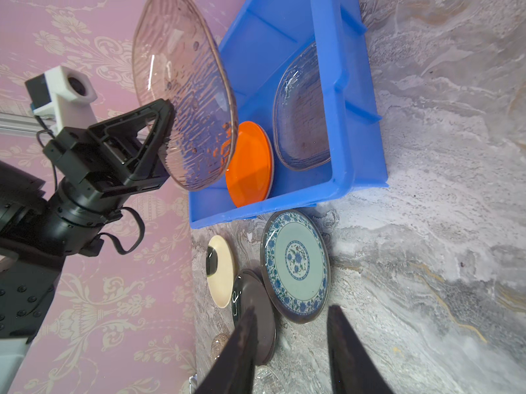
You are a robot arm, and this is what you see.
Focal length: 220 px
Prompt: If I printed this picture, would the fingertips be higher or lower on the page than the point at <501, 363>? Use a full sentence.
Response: In the picture, the fingertips appear higher than the point at <501, 363>.

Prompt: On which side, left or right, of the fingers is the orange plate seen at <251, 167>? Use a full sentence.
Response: The orange plate seen at <251, 167> lies to the gripper's left.

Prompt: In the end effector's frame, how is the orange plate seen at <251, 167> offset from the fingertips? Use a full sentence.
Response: It's 0.074m to the left, 0.055m down and 0.322m forward in the gripper's frame.

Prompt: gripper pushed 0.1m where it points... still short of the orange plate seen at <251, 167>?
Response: yes

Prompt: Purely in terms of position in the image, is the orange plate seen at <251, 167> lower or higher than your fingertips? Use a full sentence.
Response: In the image, the orange plate seen at <251, 167> appears higher than the fingertips.

